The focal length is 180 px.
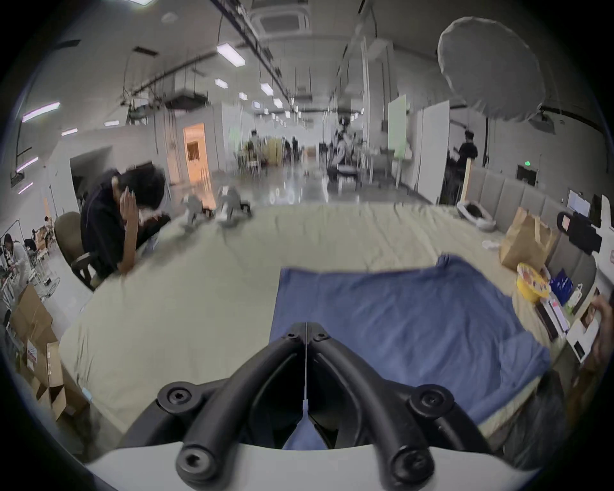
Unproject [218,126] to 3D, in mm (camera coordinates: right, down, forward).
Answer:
(-3230, -4383, 5201)

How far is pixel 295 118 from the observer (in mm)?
5626

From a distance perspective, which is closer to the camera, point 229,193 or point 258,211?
point 229,193

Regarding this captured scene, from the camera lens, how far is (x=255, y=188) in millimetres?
3914

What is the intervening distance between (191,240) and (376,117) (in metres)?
6.08

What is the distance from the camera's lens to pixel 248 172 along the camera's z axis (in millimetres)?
5173

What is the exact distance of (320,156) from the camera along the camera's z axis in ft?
20.58

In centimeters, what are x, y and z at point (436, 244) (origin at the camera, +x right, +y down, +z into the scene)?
(51.3, -1.0, 60.4)

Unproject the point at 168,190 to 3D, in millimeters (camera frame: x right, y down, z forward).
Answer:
(-1917, -767, 1959)

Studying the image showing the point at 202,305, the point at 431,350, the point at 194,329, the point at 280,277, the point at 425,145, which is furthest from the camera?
the point at 425,145

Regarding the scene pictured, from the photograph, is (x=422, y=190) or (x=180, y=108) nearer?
(x=422, y=190)

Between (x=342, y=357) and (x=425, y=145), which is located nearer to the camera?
(x=342, y=357)

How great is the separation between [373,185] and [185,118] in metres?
7.19

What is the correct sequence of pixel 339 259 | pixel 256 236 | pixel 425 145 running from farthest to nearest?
pixel 425 145, pixel 256 236, pixel 339 259

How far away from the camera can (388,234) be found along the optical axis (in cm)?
67.8

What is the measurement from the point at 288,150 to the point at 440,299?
700.6cm

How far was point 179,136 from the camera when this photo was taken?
5.06 m

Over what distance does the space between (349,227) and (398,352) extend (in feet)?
1.78

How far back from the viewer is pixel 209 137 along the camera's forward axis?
211.34 inches

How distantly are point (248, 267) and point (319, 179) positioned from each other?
4.19m

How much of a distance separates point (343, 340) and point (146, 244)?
952mm

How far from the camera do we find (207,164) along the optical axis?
19.129 ft

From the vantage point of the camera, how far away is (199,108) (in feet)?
15.48
